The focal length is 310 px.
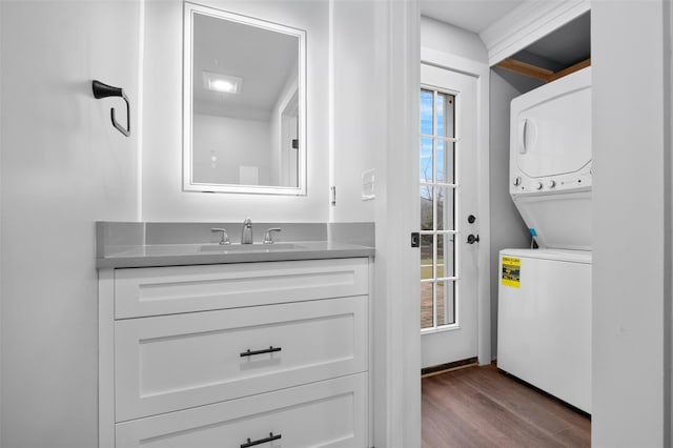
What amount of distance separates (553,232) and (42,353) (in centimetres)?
244

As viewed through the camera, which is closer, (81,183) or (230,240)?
(81,183)

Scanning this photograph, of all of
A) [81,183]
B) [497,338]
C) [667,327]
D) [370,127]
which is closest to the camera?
[667,327]

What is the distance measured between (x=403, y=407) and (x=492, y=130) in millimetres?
1959

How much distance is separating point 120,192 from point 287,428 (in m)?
1.08

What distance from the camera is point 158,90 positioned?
59.8 inches

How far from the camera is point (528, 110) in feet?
6.68

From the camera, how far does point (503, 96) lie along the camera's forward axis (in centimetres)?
231

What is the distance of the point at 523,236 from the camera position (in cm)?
237

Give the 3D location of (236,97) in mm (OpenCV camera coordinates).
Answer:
(-544, -686, 1688)

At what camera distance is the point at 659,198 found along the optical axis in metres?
0.38

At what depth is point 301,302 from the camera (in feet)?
3.85

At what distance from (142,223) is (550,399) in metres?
2.34

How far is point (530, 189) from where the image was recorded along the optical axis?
1.99 metres

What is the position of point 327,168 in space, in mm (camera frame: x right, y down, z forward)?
(-53, -326, 1838)

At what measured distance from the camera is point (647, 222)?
0.40m

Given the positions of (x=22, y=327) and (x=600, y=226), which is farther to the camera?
(x=22, y=327)

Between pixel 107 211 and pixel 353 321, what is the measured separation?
96 centimetres

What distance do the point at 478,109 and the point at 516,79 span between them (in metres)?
0.49

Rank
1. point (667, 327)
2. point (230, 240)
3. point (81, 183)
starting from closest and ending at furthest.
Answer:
point (667, 327) → point (81, 183) → point (230, 240)

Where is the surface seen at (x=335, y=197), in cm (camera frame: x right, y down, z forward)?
(0, -15, 173)

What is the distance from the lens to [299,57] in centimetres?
179

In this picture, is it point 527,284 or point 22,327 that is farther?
point 527,284
